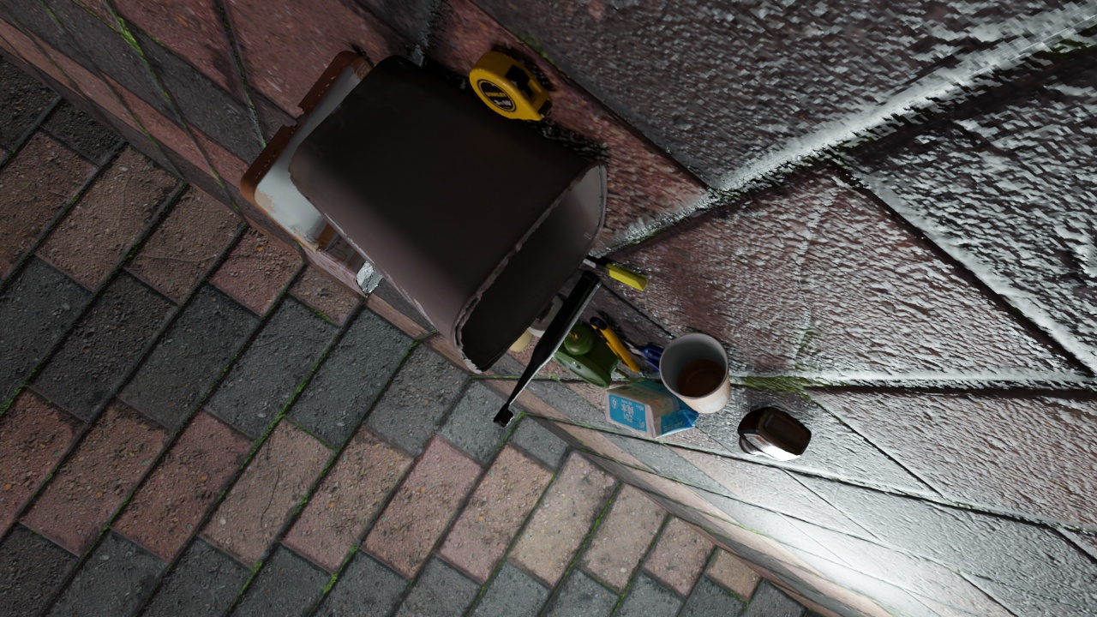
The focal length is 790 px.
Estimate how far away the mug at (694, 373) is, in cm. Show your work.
Edge pixels: (700, 333), (700, 413)
Actual size across the line of sight ≈ 9.7 cm
Apparent size = 413 - 333 = 80 px
Depth = focal length × actual size / apparent size = 790 × 9.7 / 80 = 95.8 cm
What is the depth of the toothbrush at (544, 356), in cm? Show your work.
Edge pixels: (594, 273), (497, 424)
Actual size across the line of sight ≈ 21.2 cm
Apparent size = √((594 - 497)² + (424 - 273)²) = 179 px
Depth = focal length × actual size / apparent size = 790 × 21.2 / 179 = 93.6 cm
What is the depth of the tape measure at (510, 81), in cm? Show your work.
Edge pixels: (476, 61), (546, 115)
Actual size across the line of sight ≈ 6.7 cm
Apparent size = √((546 - 476)² + (115 - 61)²) = 88 px
Depth = focal length × actual size / apparent size = 790 × 6.7 / 88 = 60.1 cm
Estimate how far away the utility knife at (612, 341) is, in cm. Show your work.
Edge pixels: (593, 316), (639, 372)
Actual size across the line of sight ≈ 10.3 cm
Apparent size = √((639 - 593)² + (372 - 316)²) = 72 px
Depth = focal length × actual size / apparent size = 790 × 10.3 / 72 = 113.0 cm
